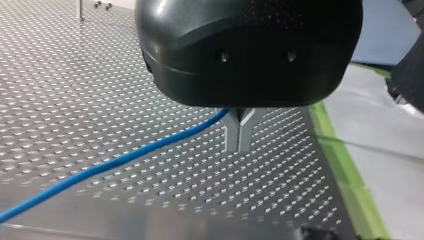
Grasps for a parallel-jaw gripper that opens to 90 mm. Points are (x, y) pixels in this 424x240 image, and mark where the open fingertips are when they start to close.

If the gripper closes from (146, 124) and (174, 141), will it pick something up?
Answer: No

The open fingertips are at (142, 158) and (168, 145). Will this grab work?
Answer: No

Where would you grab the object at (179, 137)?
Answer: [[130, 150], [142, 165]]

